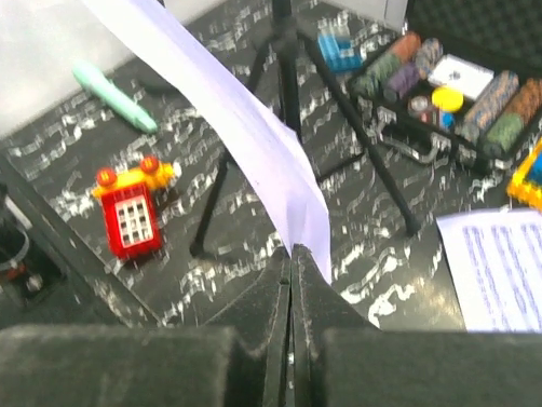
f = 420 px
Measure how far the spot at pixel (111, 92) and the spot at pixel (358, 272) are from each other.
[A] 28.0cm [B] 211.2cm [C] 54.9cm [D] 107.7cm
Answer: [C] 54.9cm
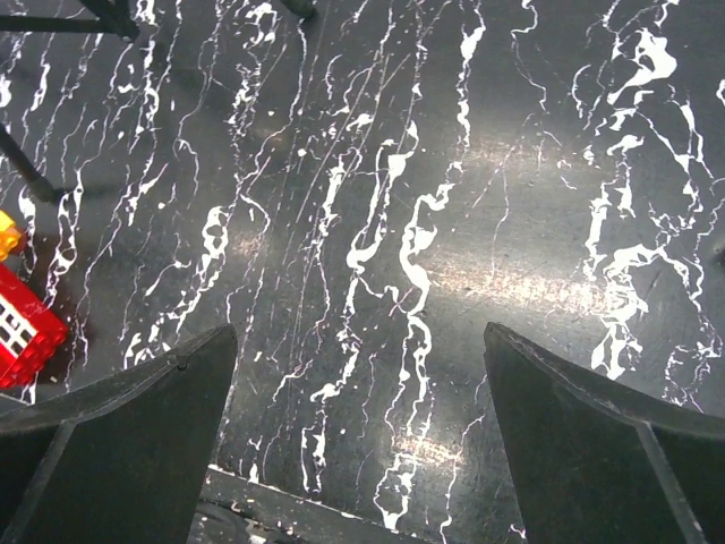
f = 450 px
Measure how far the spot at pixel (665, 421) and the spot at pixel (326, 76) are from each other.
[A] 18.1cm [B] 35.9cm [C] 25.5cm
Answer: [B] 35.9cm
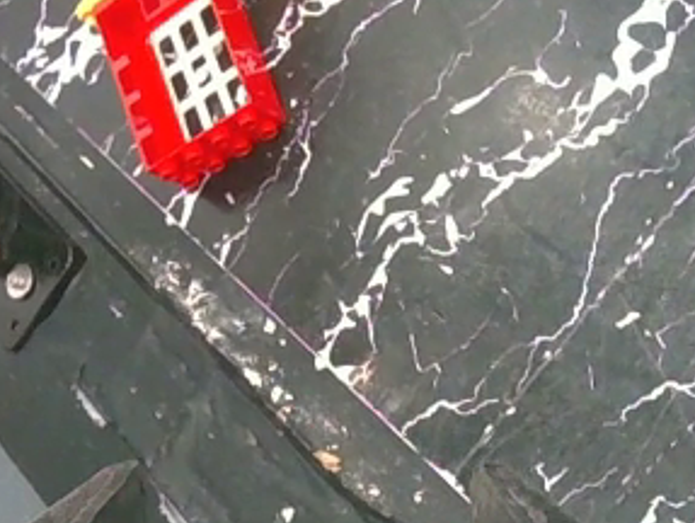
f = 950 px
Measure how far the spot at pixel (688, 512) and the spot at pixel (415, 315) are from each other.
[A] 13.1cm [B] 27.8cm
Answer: [A] 13.1cm
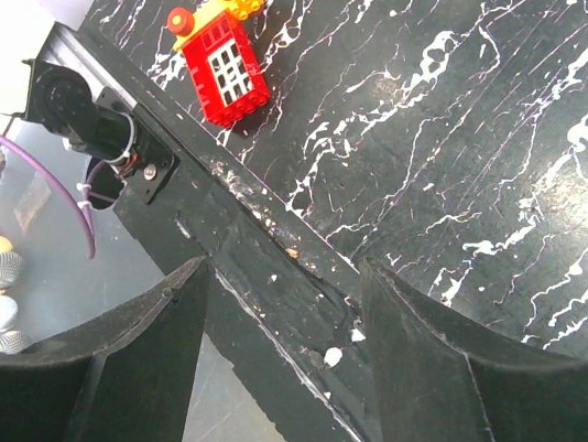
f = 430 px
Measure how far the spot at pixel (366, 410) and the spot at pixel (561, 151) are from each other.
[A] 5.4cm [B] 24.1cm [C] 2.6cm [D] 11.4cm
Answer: [B] 24.1cm
